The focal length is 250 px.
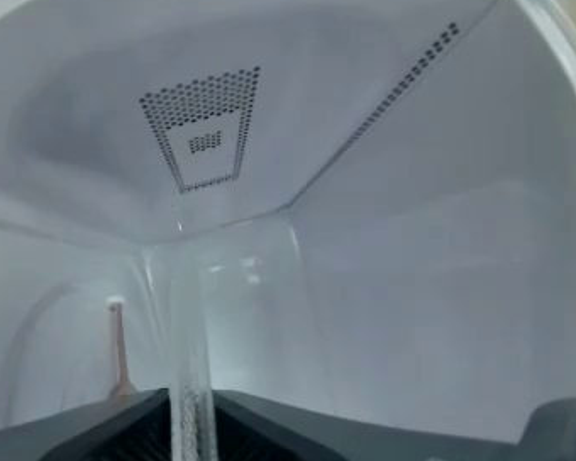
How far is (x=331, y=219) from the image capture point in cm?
21.9

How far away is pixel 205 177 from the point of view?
0.193 meters

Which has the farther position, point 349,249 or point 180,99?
point 349,249

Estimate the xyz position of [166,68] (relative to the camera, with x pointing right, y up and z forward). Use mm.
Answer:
(-39, 62, 81)

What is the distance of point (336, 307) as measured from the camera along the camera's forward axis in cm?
23.8

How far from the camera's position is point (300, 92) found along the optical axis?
0.397 ft

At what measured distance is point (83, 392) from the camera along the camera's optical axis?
0.280 ft

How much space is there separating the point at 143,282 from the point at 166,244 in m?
0.049

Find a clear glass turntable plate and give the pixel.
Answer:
(192, 322)

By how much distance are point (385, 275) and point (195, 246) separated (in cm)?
18.5

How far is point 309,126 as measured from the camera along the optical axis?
0.483 feet

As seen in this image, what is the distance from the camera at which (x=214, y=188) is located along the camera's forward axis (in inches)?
8.65

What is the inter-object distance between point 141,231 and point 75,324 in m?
0.125

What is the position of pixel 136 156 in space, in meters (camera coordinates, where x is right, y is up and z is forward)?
(-0.079, 0.043, 0.121)

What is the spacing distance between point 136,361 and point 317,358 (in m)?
0.189

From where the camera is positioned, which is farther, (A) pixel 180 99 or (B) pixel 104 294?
(B) pixel 104 294

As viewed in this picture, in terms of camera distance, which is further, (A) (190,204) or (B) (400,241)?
(A) (190,204)

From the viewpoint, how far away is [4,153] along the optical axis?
1.77 inches
